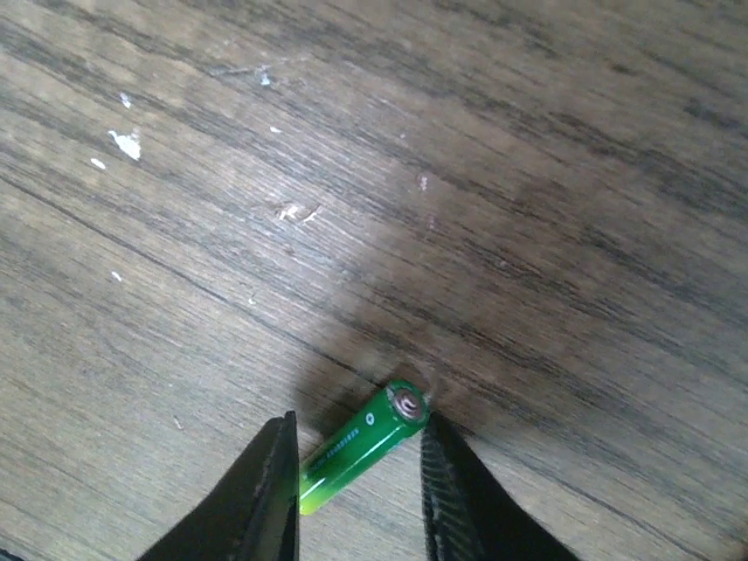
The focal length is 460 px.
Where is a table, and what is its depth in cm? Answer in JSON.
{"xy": [491, 164], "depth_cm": 6.7}
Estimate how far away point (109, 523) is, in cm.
15.1
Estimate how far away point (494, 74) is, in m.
0.062
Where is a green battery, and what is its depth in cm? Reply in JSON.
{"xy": [353, 450], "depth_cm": 9.4}
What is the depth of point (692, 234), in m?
0.064
